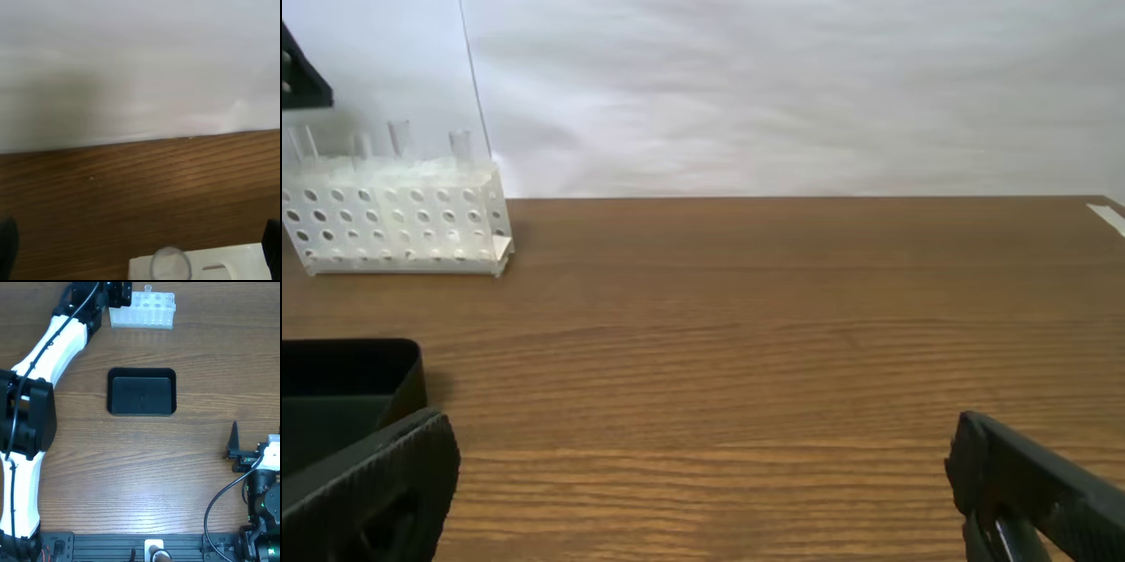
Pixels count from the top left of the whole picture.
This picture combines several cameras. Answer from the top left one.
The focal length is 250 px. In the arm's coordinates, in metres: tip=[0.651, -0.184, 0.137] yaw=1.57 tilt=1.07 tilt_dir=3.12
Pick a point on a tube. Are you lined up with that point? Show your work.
Tube: pixel (171, 265)
Where the gripper would land if lowered straight down: (131, 276)
Gap right in the picture ≈ 0.034 m
Gap up in the picture ≈ 0.010 m
Picture right, in the arm's axes = (cos(yaw), sin(yaw)) = (cos(1.57), sin(1.57)) = (0.001, 1.000)
Picture up, in the arm's axes = (-sin(yaw), cos(yaw)) = (-1.000, 0.001)
Move = gap right × picture right + gap up × picture up = 0.034 × (0.001, 1.000) + 0.010 × (-1.000, 0.001) = (-0.010, 0.034) m
Goal = tip + move = (0.651, -0.184) + (-0.010, 0.034) = (0.641, -0.150) m
Length of the move = √((-0.010)² + 0.034²) = 0.035 m
Lined up (within 0.02 m)? 0.035 ≥ 0.02, so no
